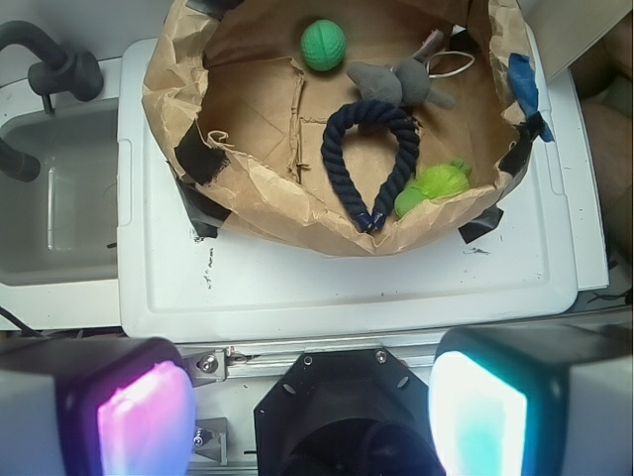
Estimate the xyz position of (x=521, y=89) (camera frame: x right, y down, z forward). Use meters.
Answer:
(0.132, -0.092, 0.186)

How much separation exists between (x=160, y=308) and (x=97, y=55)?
0.268 meters

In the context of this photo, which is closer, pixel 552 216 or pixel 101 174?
pixel 552 216

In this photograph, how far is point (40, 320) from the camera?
0.966 feet

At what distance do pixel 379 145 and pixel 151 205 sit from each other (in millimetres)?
212

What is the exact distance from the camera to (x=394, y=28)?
29.1 centimetres

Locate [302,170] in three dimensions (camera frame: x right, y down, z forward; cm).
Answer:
(0.1, -6.4, 28.7)

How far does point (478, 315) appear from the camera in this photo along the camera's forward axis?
0.270m

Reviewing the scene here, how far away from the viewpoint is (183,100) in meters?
0.193

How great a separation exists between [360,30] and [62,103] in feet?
1.003

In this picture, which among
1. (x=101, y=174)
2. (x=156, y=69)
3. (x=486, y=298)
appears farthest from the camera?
(x=101, y=174)

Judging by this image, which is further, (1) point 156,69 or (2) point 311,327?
(2) point 311,327

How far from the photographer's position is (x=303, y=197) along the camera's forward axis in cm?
16.8

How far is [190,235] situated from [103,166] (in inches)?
5.69

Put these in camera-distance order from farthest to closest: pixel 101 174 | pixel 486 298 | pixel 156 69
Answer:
pixel 101 174 → pixel 486 298 → pixel 156 69

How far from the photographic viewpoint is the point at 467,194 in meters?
0.167

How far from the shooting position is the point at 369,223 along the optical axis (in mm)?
265

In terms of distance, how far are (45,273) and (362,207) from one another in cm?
32.1

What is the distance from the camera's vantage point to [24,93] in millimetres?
323

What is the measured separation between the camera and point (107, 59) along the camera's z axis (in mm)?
324

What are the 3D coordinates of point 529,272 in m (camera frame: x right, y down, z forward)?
(0.197, 0.025, 0.273)

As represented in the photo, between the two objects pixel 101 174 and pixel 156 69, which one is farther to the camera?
pixel 101 174

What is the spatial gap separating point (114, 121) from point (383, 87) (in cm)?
26.1
